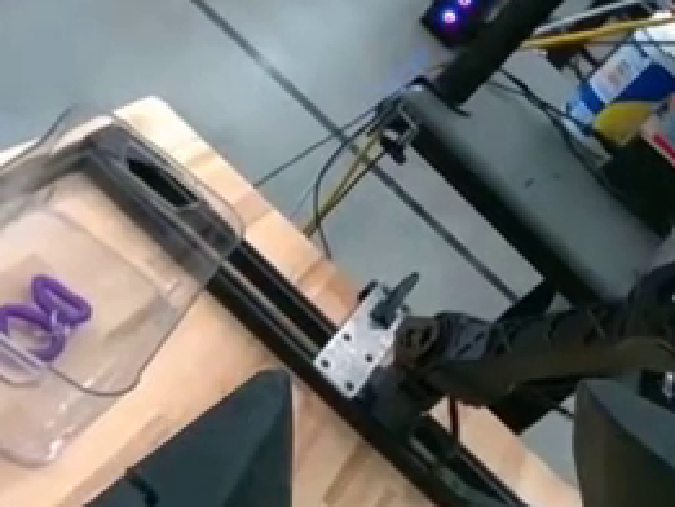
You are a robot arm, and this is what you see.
### Report the depth value at point 159,311. In mm, please.
729 millimetres

### point 435,45 further than 9400 millimetres from cam
No

### i need the depth for point 627,428
In mm, please.
88 millimetres

### Can you tell me whether point 350,505 or point 192,34 is closer to the camera?
Point 350,505

